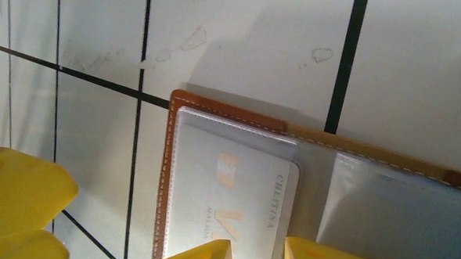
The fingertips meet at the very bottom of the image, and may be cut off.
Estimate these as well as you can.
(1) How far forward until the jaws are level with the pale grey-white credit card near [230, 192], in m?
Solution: Something like 0.023m.
